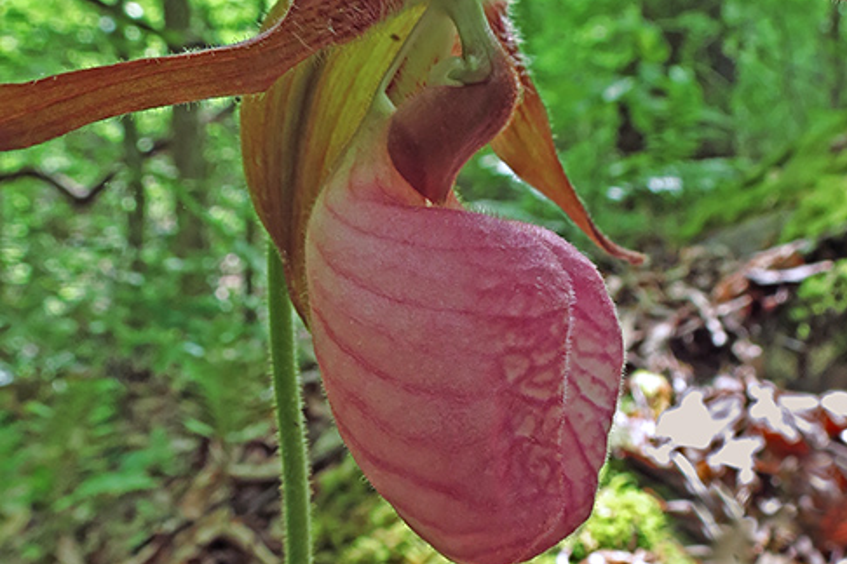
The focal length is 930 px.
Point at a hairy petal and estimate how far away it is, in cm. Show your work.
Position in the image: (460, 361)
Opposite edges: (352, 148), (555, 542)
Span in pixels = √((555 - 352)² + (542 - 148)²) = 443 px
Physical span ≈ 4.6 cm
Depth = focal length × physical span / span in pixels = 930 × 4.6 / 443 = 9.7 cm
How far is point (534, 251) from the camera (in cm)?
10.0
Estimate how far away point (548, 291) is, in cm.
9.7
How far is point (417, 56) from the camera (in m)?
0.12
